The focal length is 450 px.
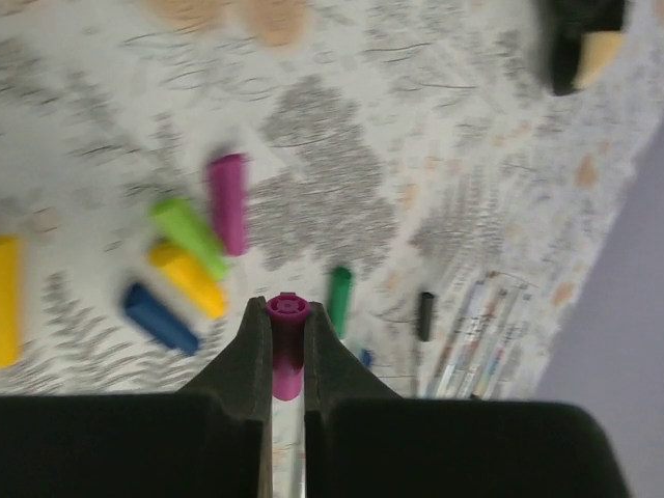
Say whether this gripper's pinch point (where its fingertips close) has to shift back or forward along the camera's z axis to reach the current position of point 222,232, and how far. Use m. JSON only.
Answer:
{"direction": "forward", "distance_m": 0.031}

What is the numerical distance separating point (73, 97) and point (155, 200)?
1.71 inches

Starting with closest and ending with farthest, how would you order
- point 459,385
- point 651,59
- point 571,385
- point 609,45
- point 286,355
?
point 286,355 < point 609,45 < point 459,385 < point 651,59 < point 571,385

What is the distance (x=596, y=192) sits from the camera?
582mm

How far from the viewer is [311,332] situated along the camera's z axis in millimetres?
111

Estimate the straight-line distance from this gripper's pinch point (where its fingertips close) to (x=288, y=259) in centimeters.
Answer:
7.4

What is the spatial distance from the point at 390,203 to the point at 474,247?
135 mm

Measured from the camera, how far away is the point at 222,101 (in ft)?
0.550

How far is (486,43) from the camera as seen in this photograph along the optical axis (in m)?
0.287

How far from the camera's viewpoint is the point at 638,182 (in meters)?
0.743

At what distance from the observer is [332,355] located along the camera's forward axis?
0.096 m

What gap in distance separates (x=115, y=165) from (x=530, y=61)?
311mm

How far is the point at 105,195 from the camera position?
0.481ft

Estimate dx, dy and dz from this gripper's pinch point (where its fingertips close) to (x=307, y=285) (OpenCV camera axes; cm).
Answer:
(0.0, -0.1, 8.9)

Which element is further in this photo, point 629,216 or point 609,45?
point 629,216

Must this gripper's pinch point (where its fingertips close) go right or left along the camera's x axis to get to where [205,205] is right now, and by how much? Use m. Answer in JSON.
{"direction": "left", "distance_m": 0.038}

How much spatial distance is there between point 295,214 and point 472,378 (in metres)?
0.316

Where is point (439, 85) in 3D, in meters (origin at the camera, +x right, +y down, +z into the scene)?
(0.062, -0.095, 0.265)

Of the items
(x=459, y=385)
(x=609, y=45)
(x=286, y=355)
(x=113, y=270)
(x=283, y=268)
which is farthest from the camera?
(x=459, y=385)

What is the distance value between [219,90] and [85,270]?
0.082 meters

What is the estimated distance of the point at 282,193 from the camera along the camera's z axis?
8.06 inches

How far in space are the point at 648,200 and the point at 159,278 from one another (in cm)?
79.4

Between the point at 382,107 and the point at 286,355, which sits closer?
the point at 286,355

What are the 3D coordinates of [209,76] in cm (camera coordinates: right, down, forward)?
(-4.5, -6.3, 16.1)

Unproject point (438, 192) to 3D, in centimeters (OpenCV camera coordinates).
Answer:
(7.0, -3.8, 30.3)

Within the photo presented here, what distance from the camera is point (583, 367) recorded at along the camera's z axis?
71.3 centimetres
